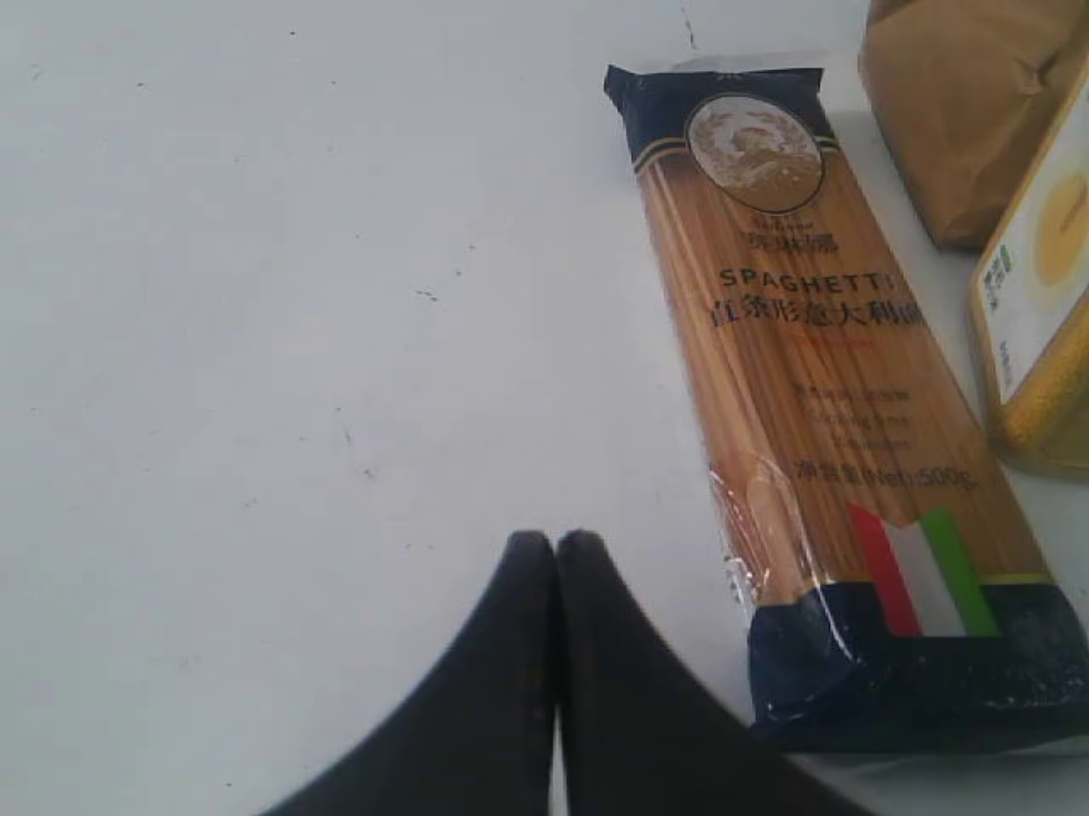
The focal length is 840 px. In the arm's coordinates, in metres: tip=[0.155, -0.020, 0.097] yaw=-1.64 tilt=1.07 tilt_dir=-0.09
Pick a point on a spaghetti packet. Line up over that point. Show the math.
Spaghetti packet: pixel (912, 628)
Where the gripper would land: (530, 804)
Offset right in the image ~ 0.070 m
Offset up in the image ~ 0.014 m
Image right, in the arm's axes = (cos(yaw), sin(yaw)) = (cos(-1.64), sin(-1.64)) = (-0.069, -0.998)
Image up, in the arm's axes = (-sin(yaw), cos(yaw)) = (0.998, -0.069)
Move = offset right * image right + offset up * image up = 0.070 * (-0.069, -0.998) + 0.014 * (0.998, -0.069) = (0.009, -0.071) m
Target = tip + move = (0.155, -0.020) + (0.009, -0.071) = (0.164, -0.091) m
Distance to move = sqrt(0.009**2 + (-0.071)**2) = 0.072 m
Already lined up (within 0.02 m)? 0.072 >= 0.02, so no
